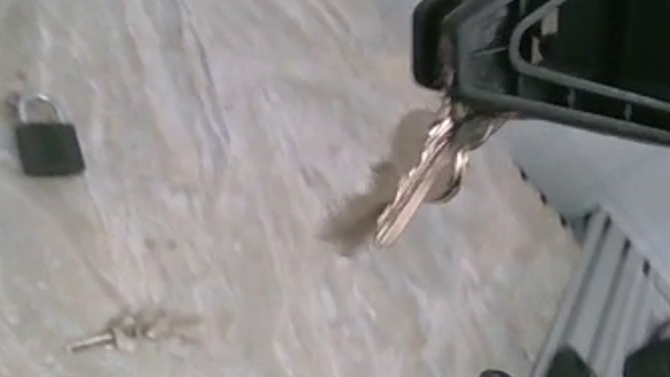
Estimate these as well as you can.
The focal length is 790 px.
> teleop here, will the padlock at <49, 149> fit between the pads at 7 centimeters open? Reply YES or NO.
YES
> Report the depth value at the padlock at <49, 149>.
41.4 centimeters
